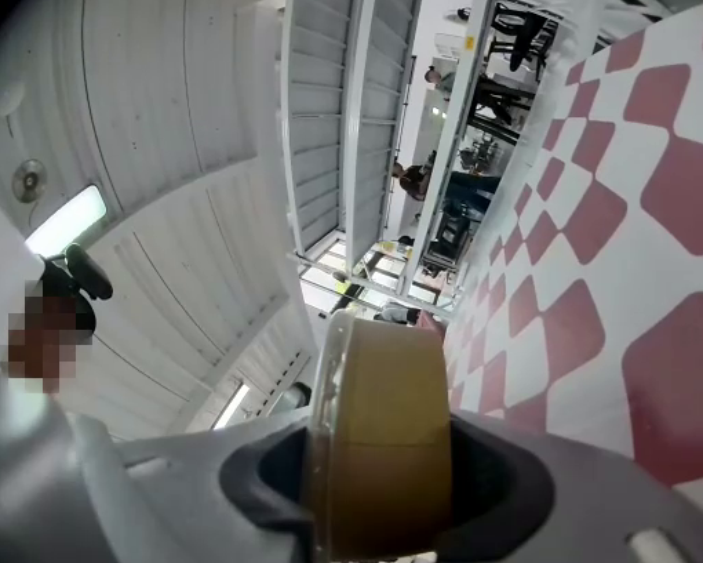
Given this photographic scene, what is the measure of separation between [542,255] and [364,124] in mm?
1140

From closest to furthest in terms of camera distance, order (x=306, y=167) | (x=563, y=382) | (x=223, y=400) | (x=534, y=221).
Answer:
(x=563, y=382), (x=534, y=221), (x=306, y=167), (x=223, y=400)

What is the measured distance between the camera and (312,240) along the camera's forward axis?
183.1 centimetres

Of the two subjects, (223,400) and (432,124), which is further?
(432,124)

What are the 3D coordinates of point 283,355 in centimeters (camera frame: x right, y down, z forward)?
(-145.8, 151.1, 416.2)

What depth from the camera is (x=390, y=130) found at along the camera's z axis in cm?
135.4

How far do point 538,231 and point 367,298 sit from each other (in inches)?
250.84

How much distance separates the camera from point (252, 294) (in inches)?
115.46

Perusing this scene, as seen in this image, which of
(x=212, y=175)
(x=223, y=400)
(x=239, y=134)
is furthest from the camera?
(x=223, y=400)

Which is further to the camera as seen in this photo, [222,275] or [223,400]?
[223,400]

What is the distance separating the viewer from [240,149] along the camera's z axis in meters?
1.98

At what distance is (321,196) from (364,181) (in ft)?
1.90

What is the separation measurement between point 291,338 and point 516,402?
450.4 centimetres

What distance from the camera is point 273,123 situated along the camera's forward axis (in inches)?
74.45

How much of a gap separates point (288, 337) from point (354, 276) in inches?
121.68

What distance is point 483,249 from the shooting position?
42.98 inches

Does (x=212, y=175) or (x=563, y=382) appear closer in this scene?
(x=563, y=382)

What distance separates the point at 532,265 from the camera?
0.764 feet

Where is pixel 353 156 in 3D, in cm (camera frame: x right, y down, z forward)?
(-0.4, -66.8, 104.7)

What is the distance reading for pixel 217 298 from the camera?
2.38 m

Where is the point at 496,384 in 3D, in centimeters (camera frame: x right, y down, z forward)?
(18.7, 13.3, 21.0)

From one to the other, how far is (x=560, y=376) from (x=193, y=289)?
106.60 inches

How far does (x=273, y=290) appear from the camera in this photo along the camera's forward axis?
3.32 metres
